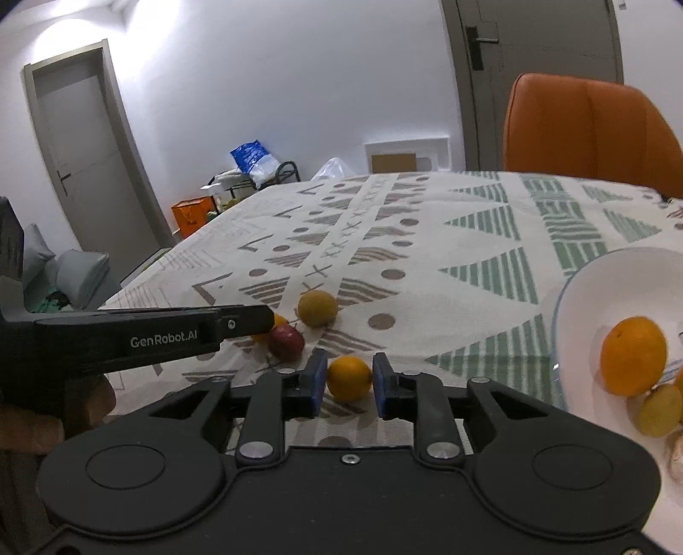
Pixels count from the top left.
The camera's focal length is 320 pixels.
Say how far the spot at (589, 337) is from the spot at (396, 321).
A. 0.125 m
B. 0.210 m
A. 0.125 m
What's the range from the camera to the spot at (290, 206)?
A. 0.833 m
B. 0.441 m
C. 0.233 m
B. 0.441 m
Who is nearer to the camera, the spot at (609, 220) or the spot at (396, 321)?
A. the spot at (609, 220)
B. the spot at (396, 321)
B. the spot at (396, 321)
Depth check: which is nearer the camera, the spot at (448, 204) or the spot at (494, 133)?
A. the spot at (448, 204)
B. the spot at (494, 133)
A. the spot at (448, 204)
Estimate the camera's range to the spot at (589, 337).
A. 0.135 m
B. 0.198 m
A. 0.135 m
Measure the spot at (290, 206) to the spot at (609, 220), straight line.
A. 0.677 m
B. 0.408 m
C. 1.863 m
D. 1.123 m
B. 0.408 m
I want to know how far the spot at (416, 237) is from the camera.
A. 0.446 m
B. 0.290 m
B. 0.290 m
